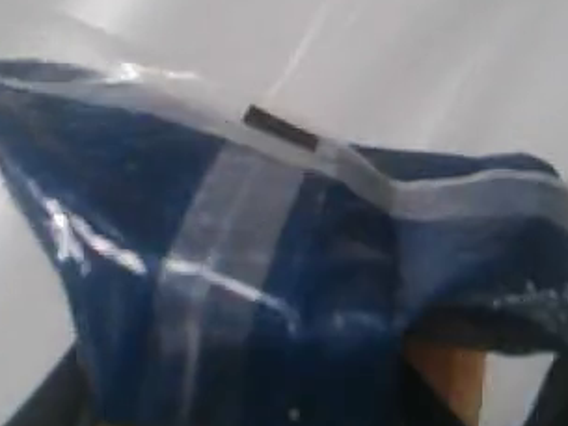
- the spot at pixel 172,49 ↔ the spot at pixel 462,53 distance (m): 0.237
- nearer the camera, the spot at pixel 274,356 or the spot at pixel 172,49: spot at pixel 274,356
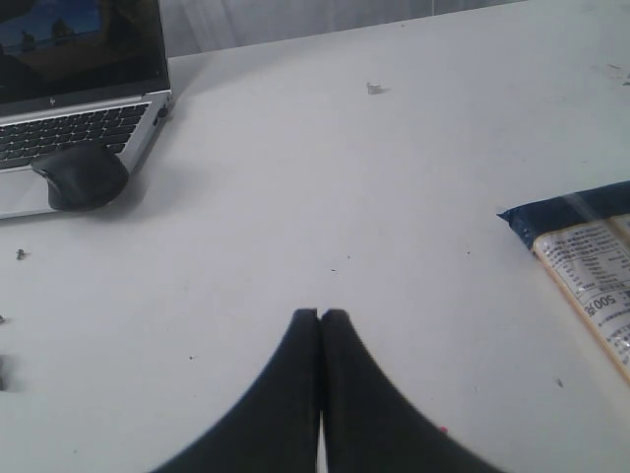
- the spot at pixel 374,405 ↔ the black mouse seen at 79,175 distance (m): 0.388
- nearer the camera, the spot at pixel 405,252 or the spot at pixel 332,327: spot at pixel 332,327
